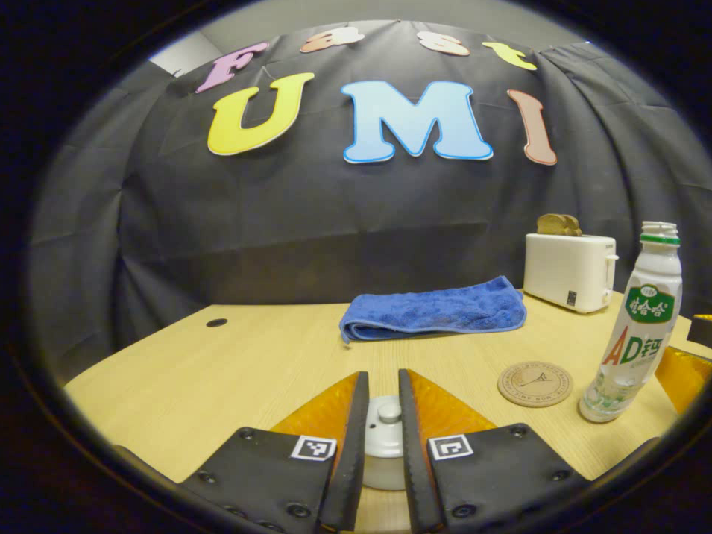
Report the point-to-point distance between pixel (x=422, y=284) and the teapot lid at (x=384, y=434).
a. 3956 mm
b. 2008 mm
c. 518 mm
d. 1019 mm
c
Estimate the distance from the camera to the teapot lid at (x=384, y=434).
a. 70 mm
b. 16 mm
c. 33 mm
a
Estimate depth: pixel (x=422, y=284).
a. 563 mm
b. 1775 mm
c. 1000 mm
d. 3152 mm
a
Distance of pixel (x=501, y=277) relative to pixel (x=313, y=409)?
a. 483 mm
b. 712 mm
a
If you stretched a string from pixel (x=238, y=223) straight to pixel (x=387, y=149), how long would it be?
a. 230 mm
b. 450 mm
b
